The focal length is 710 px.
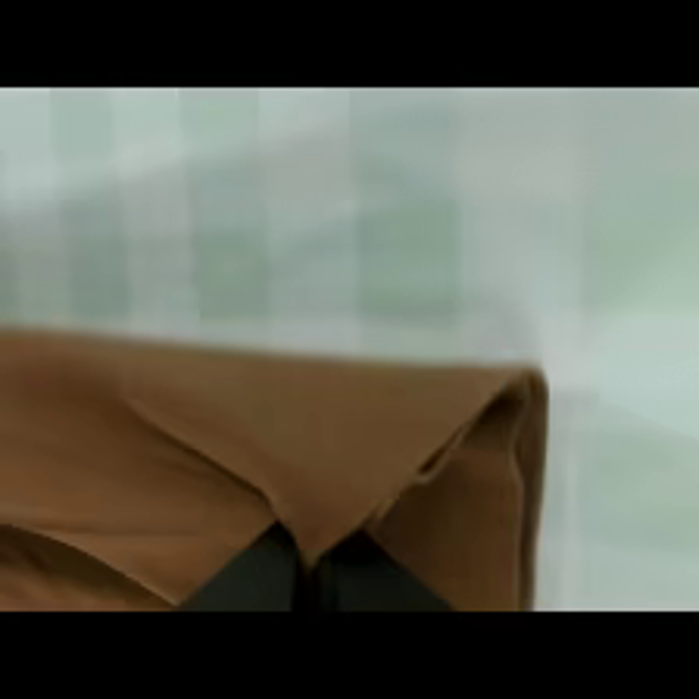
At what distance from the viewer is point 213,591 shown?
13.8 centimetres

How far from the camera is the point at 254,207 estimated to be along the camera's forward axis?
0.934 ft

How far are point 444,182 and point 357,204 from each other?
3.4cm

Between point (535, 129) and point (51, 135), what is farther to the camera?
point (51, 135)

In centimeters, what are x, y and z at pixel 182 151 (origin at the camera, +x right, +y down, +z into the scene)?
(-5.0, -9.9, 29.8)

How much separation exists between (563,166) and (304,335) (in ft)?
0.366

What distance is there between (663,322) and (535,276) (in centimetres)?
4.1

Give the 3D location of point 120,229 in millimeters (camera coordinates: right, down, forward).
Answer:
(-83, -72, 324)

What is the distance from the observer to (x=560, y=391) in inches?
9.40

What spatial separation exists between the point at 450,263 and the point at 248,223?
8.6 cm

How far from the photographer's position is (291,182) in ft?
0.898

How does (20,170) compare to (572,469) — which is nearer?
(572,469)

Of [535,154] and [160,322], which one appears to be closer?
[535,154]

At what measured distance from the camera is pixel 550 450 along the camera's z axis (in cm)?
24.5

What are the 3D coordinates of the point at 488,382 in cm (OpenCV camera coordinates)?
(6.4, -0.2, 24.7)

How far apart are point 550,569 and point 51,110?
0.957ft

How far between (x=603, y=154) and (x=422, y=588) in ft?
0.495

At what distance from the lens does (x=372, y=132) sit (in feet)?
0.830

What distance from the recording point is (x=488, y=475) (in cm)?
24.7

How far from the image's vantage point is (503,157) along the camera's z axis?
23.4cm

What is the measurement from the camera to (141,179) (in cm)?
31.3
